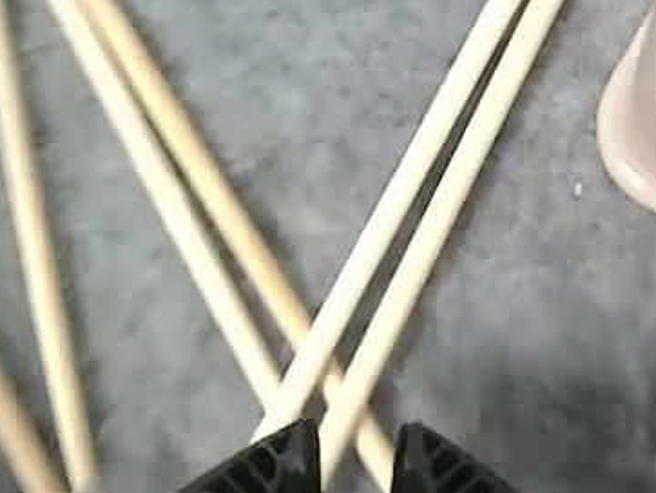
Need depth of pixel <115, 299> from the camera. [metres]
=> 0.177 metres
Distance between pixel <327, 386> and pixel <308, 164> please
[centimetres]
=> 4.6 centimetres
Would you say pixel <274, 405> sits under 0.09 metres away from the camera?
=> no
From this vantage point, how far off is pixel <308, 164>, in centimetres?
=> 17.2 centimetres
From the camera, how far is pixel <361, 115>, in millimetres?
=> 171 millimetres
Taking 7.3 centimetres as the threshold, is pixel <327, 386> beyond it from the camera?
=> yes
